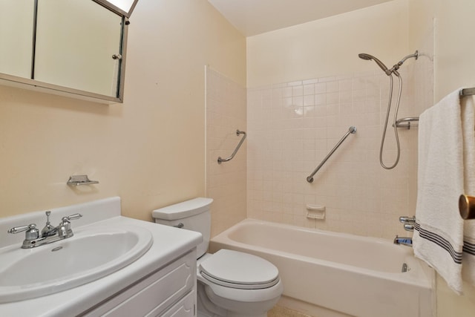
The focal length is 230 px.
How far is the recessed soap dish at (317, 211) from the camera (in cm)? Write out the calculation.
Edge pixels: (306, 212), (325, 212)
True size ~ 18.2 cm
Size in the image = 325 - 306 = 19 px
Distance = focal length * true size / size in the image = 230 * 18.2 / 19 = 220.3 cm
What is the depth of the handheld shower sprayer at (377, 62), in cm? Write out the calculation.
Edge pixels: (359, 53), (391, 73)
True size ~ 28.7 cm
Size in the image = sqrt((391 - 359)**2 + (73 - 53)**2) = 38 px
Distance = focal length * true size / size in the image = 230 * 28.7 / 38 = 173.7 cm
